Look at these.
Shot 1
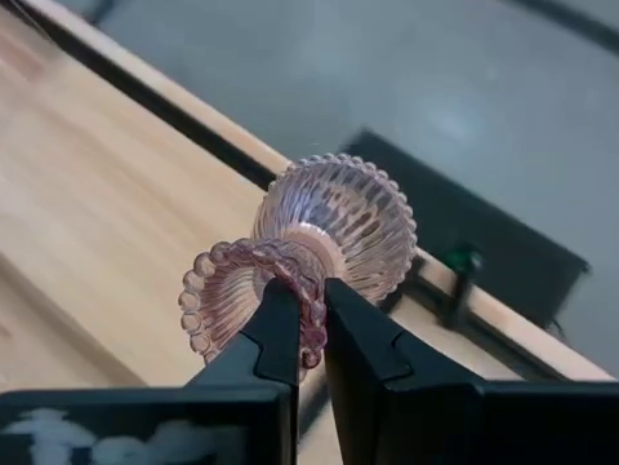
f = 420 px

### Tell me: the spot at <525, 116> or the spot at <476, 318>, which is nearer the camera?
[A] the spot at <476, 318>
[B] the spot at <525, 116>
[A] the spot at <476, 318>

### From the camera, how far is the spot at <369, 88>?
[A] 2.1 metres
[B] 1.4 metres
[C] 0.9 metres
[B] 1.4 metres

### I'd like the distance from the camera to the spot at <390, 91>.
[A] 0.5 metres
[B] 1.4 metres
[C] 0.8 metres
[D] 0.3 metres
[B] 1.4 metres

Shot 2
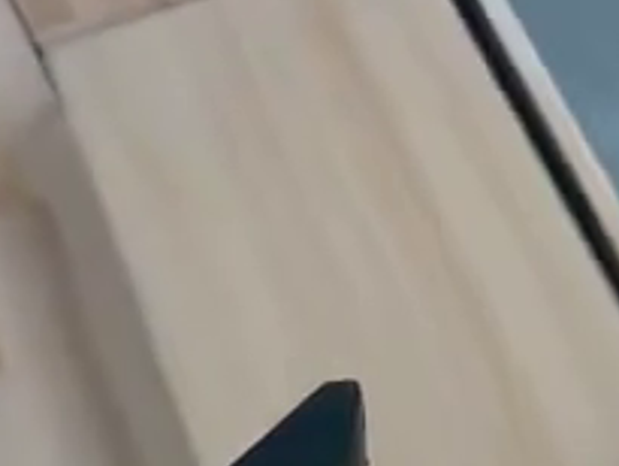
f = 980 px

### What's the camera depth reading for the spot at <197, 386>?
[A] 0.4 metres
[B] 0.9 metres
[A] 0.4 metres

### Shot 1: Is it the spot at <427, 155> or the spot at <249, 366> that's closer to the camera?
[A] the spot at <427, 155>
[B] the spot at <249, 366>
[B] the spot at <249, 366>

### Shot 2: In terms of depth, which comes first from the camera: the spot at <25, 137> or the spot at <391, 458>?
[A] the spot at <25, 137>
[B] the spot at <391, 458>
[B] the spot at <391, 458>

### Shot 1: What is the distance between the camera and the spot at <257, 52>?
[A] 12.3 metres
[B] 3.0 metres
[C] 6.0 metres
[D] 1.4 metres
[D] 1.4 metres

